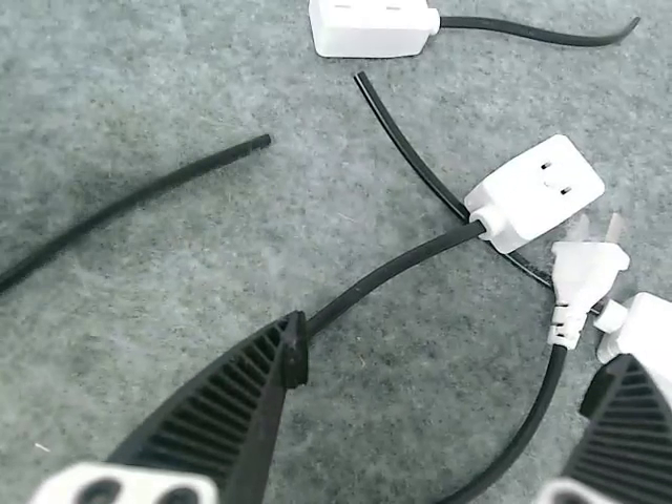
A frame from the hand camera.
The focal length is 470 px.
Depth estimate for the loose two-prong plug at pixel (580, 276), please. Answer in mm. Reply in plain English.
The loose two-prong plug at pixel (580, 276) is at a depth of 166 millimetres.

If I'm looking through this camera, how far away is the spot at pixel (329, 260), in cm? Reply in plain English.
From the lens, the spot at pixel (329, 260) is about 17.0 centimetres away.

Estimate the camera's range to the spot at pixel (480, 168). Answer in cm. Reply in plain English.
The z-distance from the camera to the spot at pixel (480, 168) is 19.9 centimetres.

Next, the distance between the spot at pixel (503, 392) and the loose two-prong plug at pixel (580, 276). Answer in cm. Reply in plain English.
The 3D distance between the spot at pixel (503, 392) and the loose two-prong plug at pixel (580, 276) comes to 4.8 centimetres.

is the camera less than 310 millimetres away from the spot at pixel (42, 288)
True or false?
true

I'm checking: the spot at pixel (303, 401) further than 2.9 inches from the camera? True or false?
true

